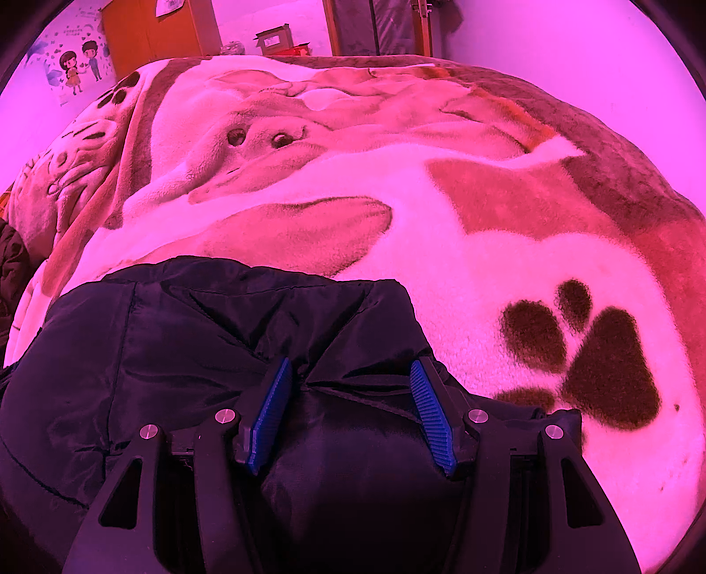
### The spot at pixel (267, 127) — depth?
Approx. 0.337 m

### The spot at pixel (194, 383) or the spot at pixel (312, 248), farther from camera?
The spot at pixel (312, 248)

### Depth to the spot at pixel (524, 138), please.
Approx. 0.236 m

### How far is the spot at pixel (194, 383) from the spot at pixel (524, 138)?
Approx. 0.391 m

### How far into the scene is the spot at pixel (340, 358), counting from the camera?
Approx. 0.121 m

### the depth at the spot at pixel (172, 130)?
Approx. 0.317 m

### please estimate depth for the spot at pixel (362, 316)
Approx. 0.130 m

